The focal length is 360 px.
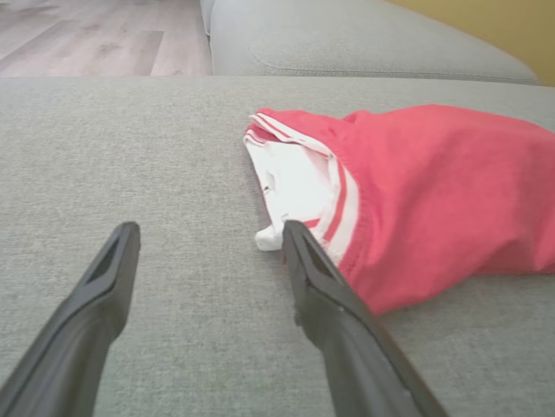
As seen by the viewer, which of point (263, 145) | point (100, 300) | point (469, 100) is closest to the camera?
point (100, 300)

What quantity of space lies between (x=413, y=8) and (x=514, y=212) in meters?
1.217

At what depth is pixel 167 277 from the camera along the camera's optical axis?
0.169 m

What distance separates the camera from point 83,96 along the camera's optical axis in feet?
1.054

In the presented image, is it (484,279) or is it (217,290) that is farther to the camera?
(484,279)

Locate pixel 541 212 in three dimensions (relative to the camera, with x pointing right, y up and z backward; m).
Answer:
(0.132, -0.002, -0.206)

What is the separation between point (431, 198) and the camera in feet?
0.617

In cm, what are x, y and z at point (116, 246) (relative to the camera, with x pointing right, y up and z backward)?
(-4.1, -1.0, -8.8)

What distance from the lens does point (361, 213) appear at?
16.6cm

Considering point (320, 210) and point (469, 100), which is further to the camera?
point (469, 100)

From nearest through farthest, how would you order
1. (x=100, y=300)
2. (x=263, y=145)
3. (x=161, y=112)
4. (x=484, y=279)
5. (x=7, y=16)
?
1. (x=100, y=300)
2. (x=484, y=279)
3. (x=263, y=145)
4. (x=161, y=112)
5. (x=7, y=16)

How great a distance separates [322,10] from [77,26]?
1.915 m

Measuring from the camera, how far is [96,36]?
1.878 metres

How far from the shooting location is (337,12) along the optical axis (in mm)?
892

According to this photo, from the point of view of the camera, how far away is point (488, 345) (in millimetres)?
174

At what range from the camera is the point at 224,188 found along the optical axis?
0.223 m

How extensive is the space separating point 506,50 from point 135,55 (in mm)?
1469

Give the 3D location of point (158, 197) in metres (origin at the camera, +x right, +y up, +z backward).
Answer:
(-0.071, 0.006, -0.209)

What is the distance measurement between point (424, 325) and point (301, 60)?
0.543m

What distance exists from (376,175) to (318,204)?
0.036 metres

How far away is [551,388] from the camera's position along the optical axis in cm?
16.6

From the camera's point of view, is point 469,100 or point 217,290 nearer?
point 217,290

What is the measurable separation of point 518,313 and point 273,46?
23.50 inches
